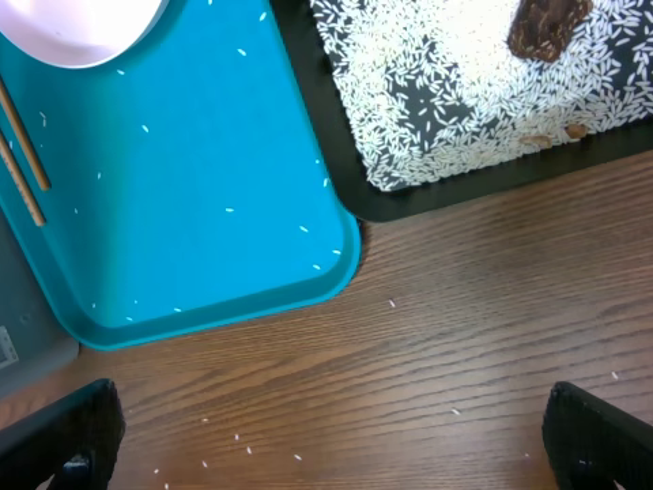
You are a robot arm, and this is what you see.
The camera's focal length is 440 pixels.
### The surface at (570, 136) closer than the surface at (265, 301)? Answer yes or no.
yes

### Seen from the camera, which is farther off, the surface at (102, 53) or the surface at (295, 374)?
the surface at (295, 374)

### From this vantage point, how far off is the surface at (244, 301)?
34.3cm

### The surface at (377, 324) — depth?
32.0cm

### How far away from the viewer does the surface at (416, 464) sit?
34.7cm

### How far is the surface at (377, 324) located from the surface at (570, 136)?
17.2cm

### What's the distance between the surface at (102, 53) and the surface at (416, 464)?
38.3cm

